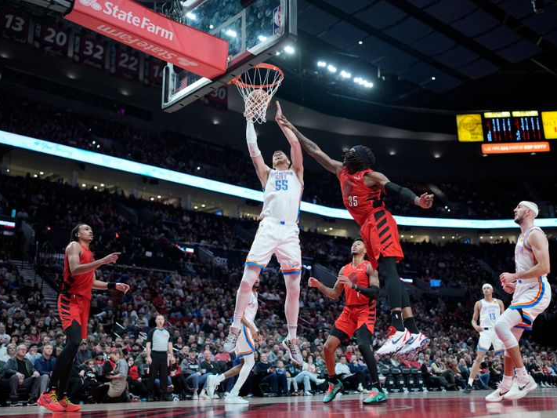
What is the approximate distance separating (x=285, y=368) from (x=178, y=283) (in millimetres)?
8324

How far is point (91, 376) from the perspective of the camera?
439 inches

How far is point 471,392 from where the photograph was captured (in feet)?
40.1

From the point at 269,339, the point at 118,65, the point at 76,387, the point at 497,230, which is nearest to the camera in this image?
the point at 76,387

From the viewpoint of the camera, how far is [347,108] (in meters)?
33.8

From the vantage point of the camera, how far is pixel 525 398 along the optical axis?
23.9 feet

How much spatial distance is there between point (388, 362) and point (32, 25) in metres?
20.6

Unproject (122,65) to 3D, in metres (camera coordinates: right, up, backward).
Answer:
(-7.66, 7.05, -26.44)

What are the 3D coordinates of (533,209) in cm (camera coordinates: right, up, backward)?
(326, 0, -675)

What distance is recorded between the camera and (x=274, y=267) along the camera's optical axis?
28.3 metres

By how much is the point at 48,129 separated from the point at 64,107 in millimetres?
3769

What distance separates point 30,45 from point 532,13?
21355 mm

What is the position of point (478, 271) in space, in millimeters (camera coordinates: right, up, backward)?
(13617, -4271, -36054)

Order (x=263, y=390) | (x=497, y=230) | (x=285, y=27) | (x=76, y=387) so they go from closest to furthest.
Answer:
(x=285, y=27) → (x=76, y=387) → (x=263, y=390) → (x=497, y=230)

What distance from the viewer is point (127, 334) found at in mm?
14943

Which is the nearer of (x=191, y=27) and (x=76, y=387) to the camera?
(x=191, y=27)

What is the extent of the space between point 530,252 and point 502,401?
6.15ft

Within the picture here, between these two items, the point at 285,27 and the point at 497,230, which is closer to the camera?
the point at 285,27

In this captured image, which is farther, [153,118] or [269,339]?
[153,118]

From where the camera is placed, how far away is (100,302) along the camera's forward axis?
17710mm

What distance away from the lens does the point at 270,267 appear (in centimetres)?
2808

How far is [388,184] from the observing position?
567 cm

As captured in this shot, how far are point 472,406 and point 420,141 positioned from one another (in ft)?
112
